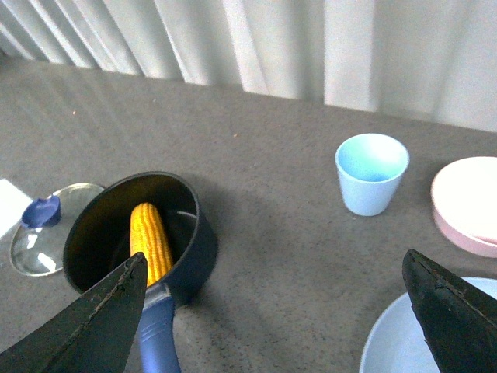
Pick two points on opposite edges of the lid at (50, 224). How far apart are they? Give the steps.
Real span ~ 16.8 cm
Edge pixels: (24, 274), (71, 185)
Apparent span = sqrt((71 - 24)**2 + (274 - 185)**2) = 101 px
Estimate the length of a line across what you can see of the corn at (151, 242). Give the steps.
Real span ~ 4.4 cm
Edge pixels: (130, 249), (166, 238)
Apparent span = sqrt((166 - 130)**2 + (249 - 238)**2) = 38 px
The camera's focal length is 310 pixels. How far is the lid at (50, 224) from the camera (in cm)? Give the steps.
Distance from the camera = focal length * real span / apparent span = 310 * 16.8 / 101 = 51.6 cm
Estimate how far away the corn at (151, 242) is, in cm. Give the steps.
Distance from the camera = focal length * real span / apparent span = 310 * 4.4 / 38 = 35.9 cm
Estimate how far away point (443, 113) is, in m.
0.463
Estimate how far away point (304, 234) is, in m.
0.394
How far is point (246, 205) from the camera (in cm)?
44.4
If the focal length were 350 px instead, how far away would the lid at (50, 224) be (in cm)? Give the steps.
Distance from the camera = focal length * real span / apparent span = 350 * 16.8 / 101 = 58.2 cm
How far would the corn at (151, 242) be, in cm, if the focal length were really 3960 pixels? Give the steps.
Distance from the camera = focal length * real span / apparent span = 3960 * 4.4 / 38 = 458.5 cm
